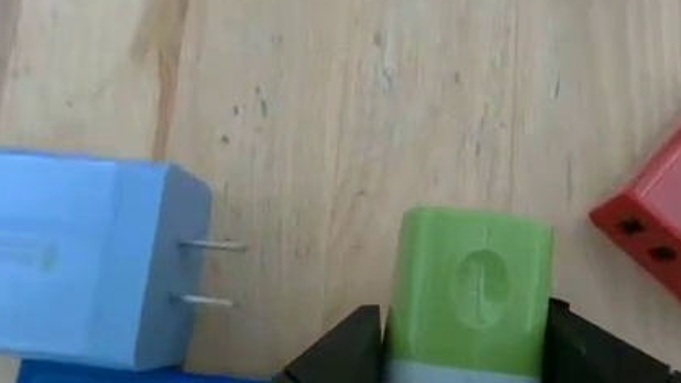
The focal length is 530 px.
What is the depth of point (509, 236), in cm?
9.6
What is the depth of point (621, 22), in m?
0.14
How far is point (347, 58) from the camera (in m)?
0.14
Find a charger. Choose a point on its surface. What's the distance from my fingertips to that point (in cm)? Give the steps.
Where the fingertips would meet: at (456, 325), depth ~ 10.9 cm
Charger: at (48, 259), depth ~ 10.9 cm
Ahead = object depth - fingertip depth = 10.9 - 10.9 = 0.0 cm
Right of the fingertips ~ -8.5 cm
Down from the fingertips ~ -1.3 cm
Distance = sqrt(ahead**2 + right**2 + down**2) = sqrt(0.0**2 + (-8.5)**2 + (-1.3)**2) = 8.6 cm
